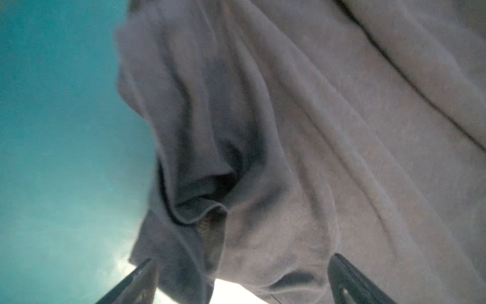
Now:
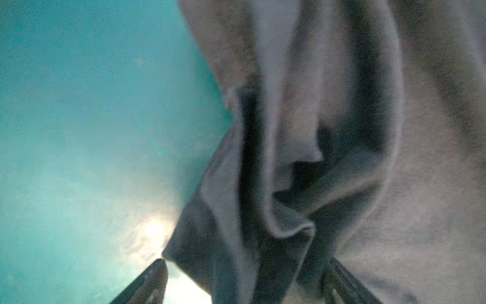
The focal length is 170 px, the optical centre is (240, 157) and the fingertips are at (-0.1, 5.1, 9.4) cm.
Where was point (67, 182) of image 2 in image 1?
[38, 221]
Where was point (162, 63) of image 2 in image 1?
[107, 124]
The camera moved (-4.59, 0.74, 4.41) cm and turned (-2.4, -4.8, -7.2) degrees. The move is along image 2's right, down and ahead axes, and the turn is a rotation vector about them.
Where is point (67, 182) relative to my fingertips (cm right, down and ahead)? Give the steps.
Match in image 1: (38, 221)
Lens distortion: small
Corrected for the turn = (38, 221) rotated by (2.4, 4.8, 7.2) degrees = (66, 185)
Shift in y = 185 - 182 = 3 px, too small to triangulate
Depth by eye ≈ 9.9 cm
Right of the camera ≈ -10.1 cm
Down from the camera ≈ 1.3 cm
From the fingertips = (right, down, depth) - fingertips = (-10.1, 1.3, 9.9) - (-0.1, 5.1, 9.4) = (-10.0, -3.8, 0.5) cm
Would closing now pinch that exact spot? no
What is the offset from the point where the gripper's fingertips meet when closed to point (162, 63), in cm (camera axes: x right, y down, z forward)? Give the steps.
Match in image 1: (107, 124)
Lens distortion: small, but non-square pixels can throw off triangulation
Depth by eye ≈ 9.8 cm
Right of the camera ≈ -4.5 cm
Down from the camera ≈ -5.1 cm
From the fingertips = (right, down, depth) - fingertips = (-4.5, -5.1, 9.8) - (-0.1, 5.1, 9.4) = (-4.4, -10.2, 0.4) cm
Would closing now pinch that exact spot? no
